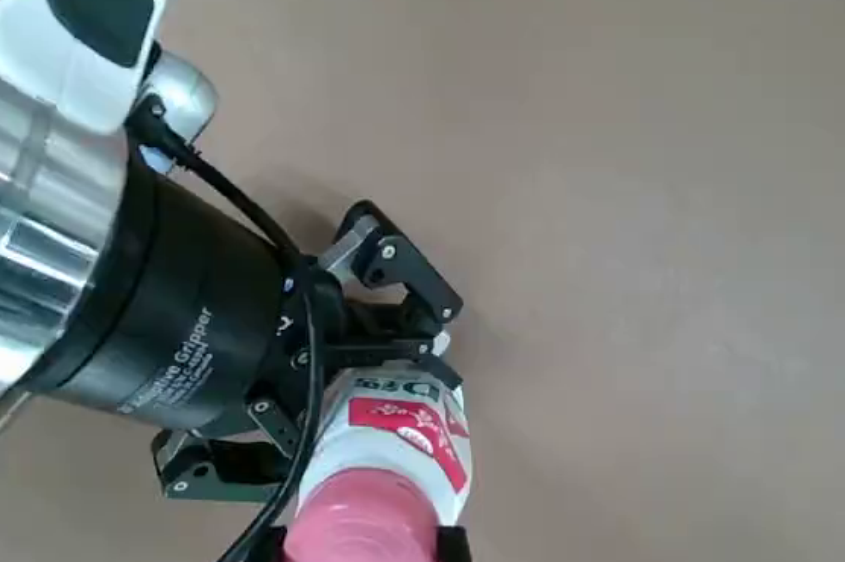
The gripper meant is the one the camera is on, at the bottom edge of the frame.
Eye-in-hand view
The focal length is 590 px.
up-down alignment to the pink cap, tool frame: Up: 1 centimeter
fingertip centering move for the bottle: Right: 1 centimeter, up: 2 centimeters
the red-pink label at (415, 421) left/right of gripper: Right
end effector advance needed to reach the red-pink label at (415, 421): 4 centimeters
